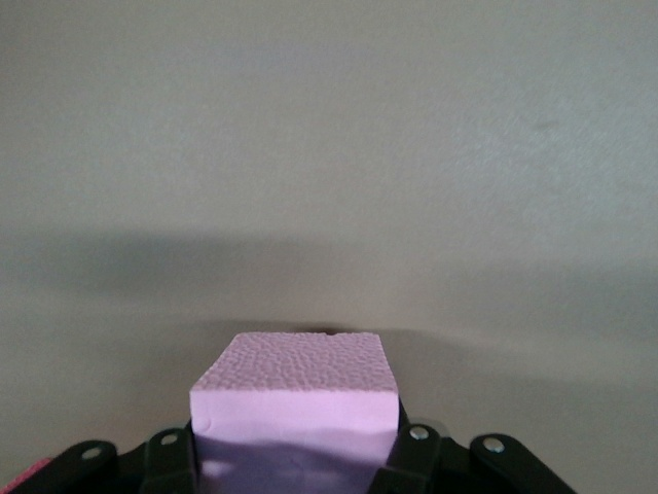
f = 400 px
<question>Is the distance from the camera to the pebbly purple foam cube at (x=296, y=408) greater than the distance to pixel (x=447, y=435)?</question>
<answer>no</answer>
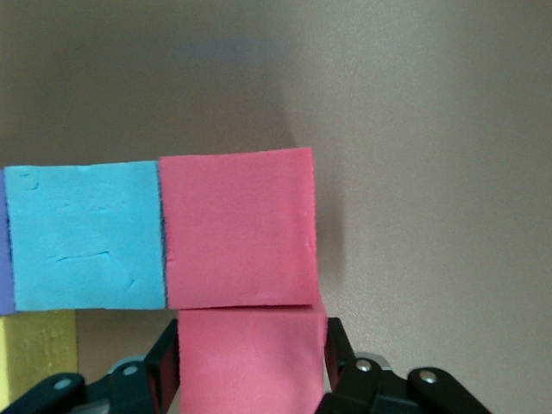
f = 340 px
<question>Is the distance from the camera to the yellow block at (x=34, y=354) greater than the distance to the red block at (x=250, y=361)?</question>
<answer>yes</answer>
